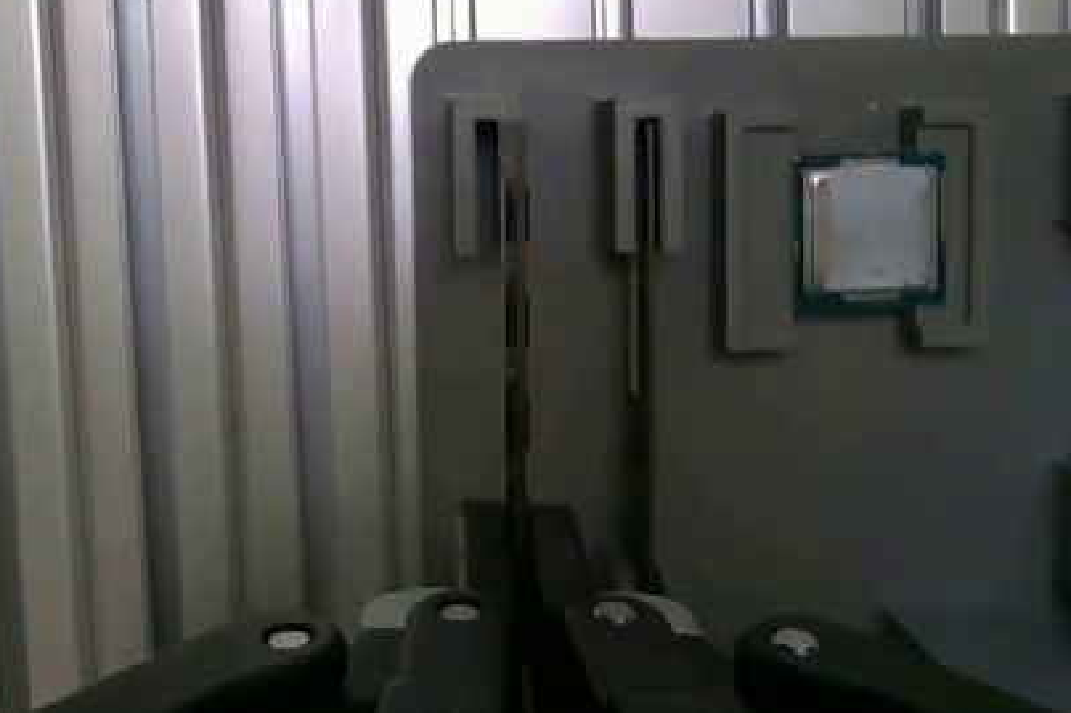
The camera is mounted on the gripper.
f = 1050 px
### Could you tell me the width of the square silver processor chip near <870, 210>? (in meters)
0.032m

